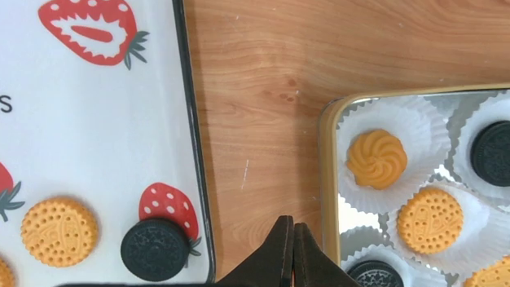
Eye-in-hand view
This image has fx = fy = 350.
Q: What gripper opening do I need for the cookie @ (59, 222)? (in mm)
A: about 47 mm
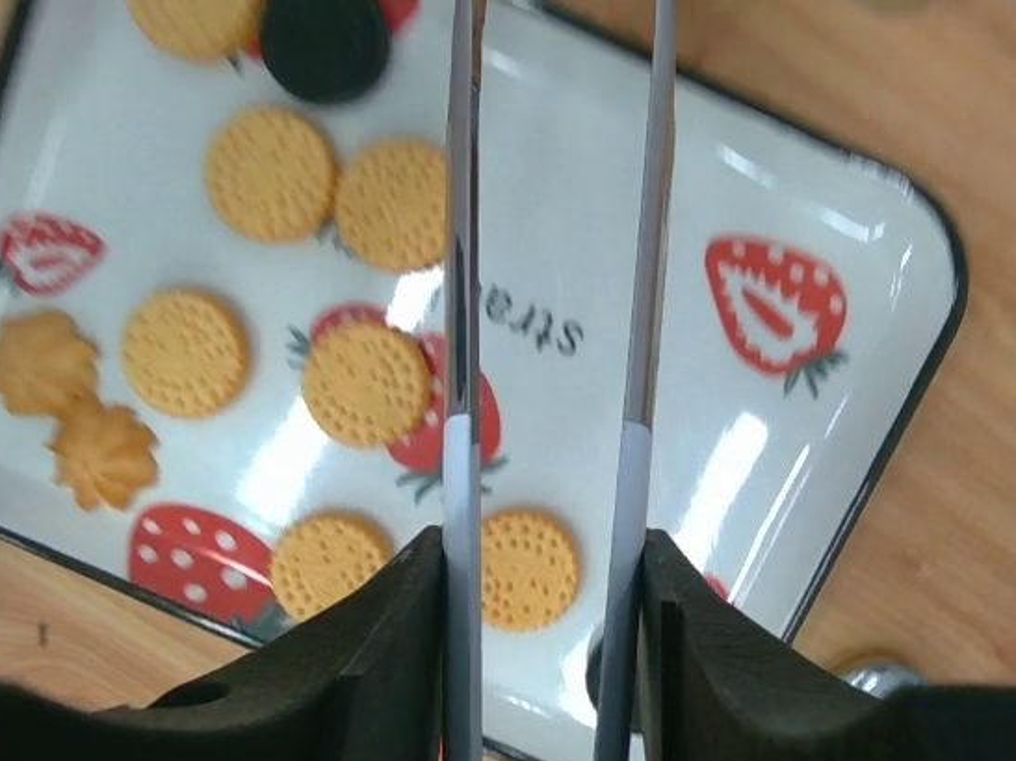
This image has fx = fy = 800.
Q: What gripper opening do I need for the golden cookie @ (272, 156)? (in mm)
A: about 49 mm
